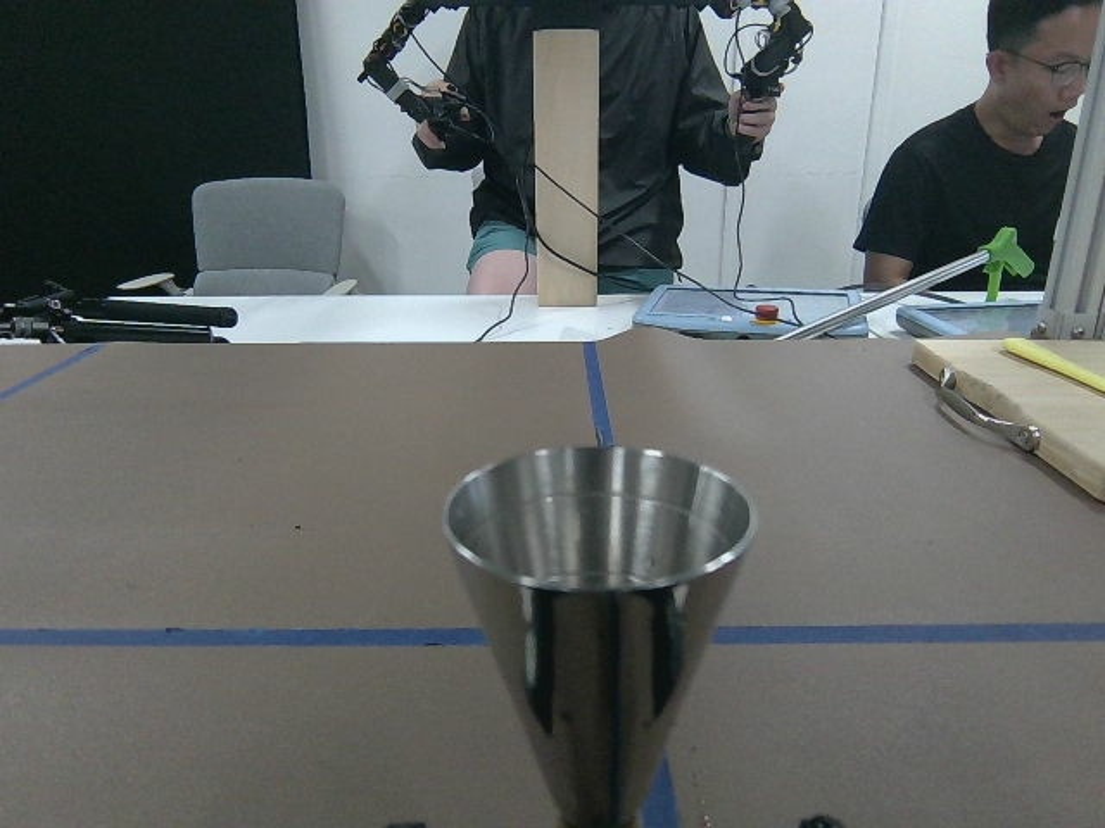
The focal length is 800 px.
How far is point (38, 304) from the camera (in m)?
0.852
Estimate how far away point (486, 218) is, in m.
1.631
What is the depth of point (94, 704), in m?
0.255
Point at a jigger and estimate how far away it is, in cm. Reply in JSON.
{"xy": [601, 604], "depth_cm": 10.4}
